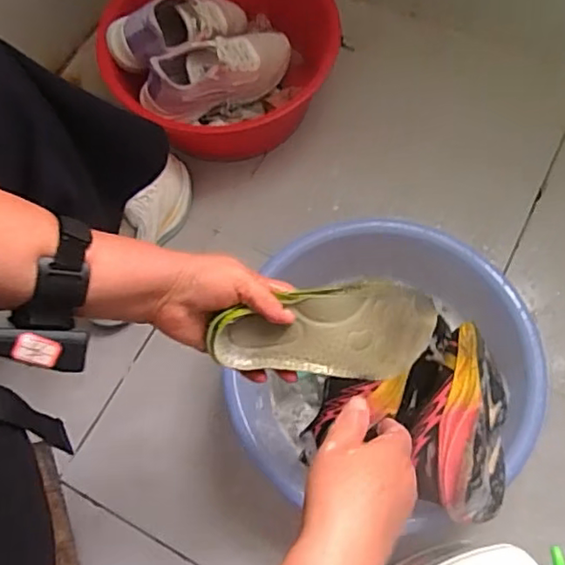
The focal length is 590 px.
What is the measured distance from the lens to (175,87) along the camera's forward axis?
0.817m

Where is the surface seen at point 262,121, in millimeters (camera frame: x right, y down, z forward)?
(-28, -217, 800)

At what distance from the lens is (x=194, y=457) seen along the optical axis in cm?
76.2

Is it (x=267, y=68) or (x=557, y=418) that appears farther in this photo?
(x=267, y=68)

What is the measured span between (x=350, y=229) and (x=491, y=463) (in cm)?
31.9

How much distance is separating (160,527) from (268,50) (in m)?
0.700

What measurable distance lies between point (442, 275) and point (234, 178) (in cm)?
35.6

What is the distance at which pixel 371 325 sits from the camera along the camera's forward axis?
1.652 ft

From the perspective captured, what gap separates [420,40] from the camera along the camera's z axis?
103.4 centimetres

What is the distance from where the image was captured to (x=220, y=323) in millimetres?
470

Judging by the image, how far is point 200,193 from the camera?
0.922m

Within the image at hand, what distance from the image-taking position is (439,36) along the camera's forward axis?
1.026 meters

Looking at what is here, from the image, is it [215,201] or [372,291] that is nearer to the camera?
[372,291]

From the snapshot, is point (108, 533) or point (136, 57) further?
point (136, 57)

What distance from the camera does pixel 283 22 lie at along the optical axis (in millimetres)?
954

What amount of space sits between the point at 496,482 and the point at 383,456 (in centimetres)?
29.7

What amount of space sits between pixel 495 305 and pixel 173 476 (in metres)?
0.453

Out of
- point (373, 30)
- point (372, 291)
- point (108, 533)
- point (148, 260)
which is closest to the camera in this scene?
point (148, 260)

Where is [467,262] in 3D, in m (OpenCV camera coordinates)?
(0.224, -0.024, 0.715)

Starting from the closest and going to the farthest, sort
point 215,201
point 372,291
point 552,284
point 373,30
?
point 372,291 → point 552,284 → point 215,201 → point 373,30

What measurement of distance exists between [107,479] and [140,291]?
0.414 meters

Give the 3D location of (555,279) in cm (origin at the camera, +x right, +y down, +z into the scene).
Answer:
(38.2, -0.4, 82.9)

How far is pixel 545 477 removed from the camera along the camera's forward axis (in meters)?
0.731
